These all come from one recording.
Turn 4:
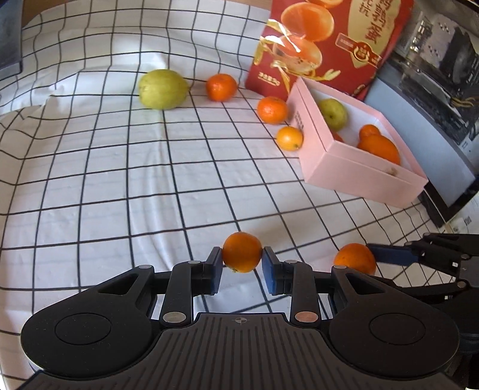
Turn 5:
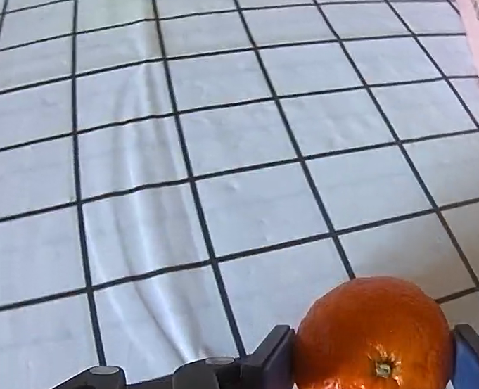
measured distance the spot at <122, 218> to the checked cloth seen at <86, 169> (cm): 3.1
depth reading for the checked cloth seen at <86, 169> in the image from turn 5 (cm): 21.7
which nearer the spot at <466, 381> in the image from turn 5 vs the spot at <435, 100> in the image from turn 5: spot at <466, 381> in the image from turn 5
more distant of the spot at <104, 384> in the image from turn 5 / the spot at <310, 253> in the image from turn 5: spot at <310, 253> in the image from turn 5
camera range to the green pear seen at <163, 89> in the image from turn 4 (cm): 24.5
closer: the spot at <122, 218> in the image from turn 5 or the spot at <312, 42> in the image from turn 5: spot at <122, 218> in the image from turn 5
